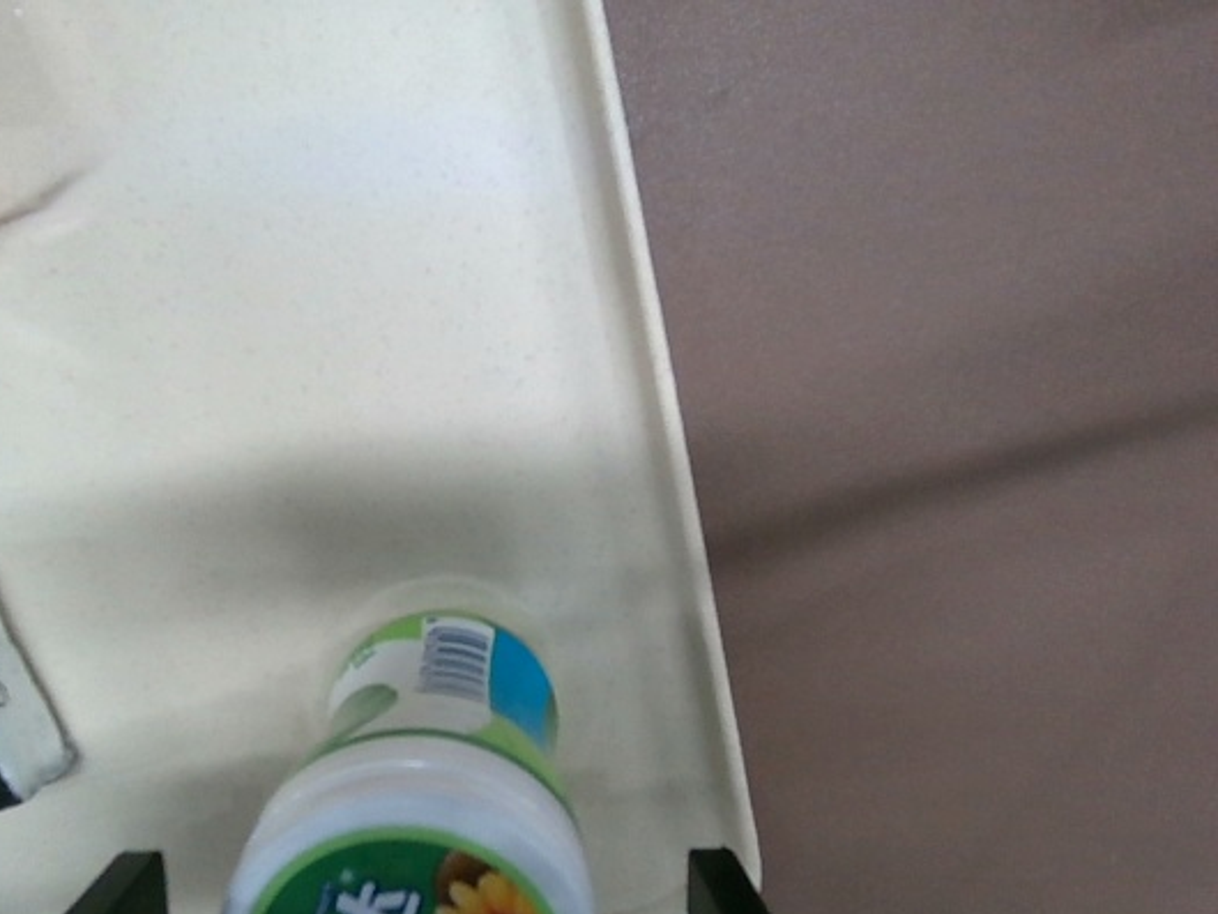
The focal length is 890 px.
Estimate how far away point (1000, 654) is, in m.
0.200
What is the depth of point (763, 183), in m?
0.175
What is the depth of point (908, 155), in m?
0.173
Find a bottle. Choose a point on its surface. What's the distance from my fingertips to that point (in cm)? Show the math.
Where the fingertips would meet: pixel (435, 858), depth ≈ 15.5 cm
Bottle: pixel (413, 899), depth ≈ 12.1 cm
Ahead = object depth - fingertip depth = 12.1 - 15.5 = -3.4 cm
Right of the fingertips ≈ -0.1 cm
Down from the fingertips ≈ -0.6 cm
Straight-line distance = √(ahead² + right² + down²) = √((-3.4)² + (-0.1)² + (-0.6)²) = 3.5 cm
